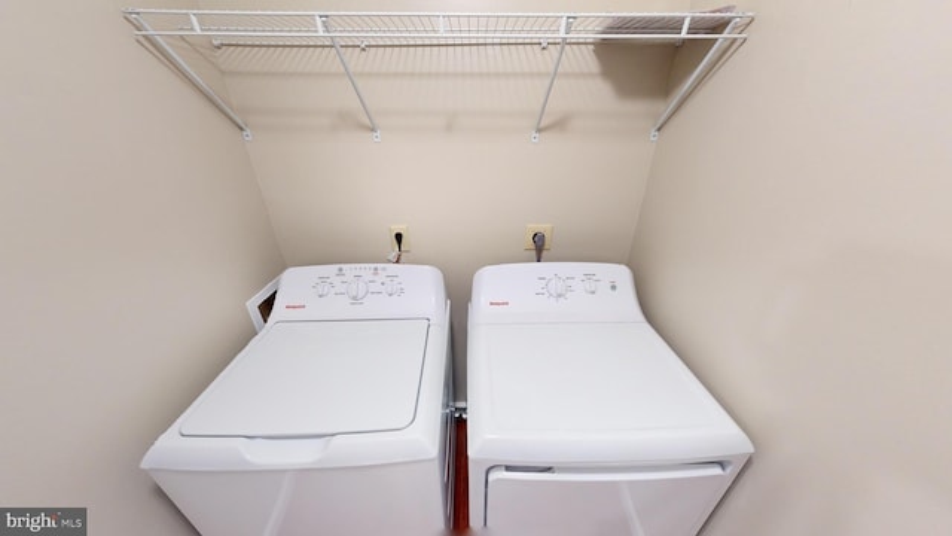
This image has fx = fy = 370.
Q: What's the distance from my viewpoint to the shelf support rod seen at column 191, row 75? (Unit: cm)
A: about 93.0 cm
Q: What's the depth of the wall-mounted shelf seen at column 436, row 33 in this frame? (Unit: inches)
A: about 34.3 in
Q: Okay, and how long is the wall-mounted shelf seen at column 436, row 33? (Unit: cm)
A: about 151.3 cm
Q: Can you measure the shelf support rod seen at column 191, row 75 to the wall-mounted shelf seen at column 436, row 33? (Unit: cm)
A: about 62.5 cm
